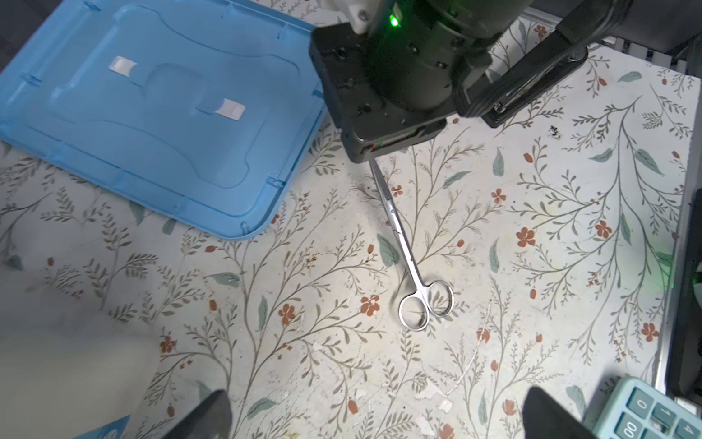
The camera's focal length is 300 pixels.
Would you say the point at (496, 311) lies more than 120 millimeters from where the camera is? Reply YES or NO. YES
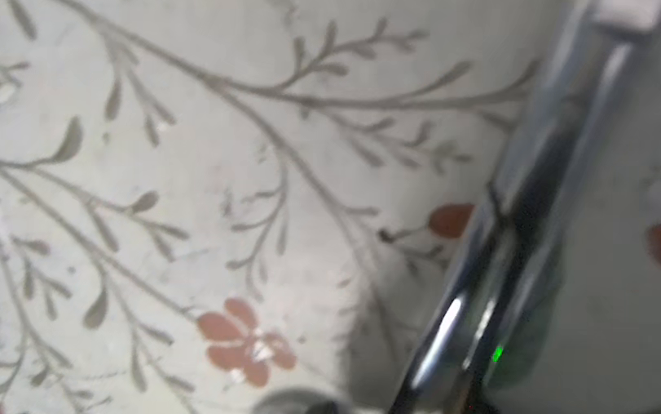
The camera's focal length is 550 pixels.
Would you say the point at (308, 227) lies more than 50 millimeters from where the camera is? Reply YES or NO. YES
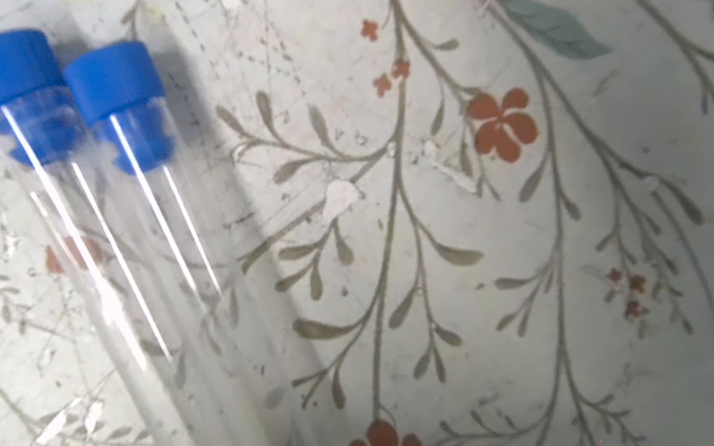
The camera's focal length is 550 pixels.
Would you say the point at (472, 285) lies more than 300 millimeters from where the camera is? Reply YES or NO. NO
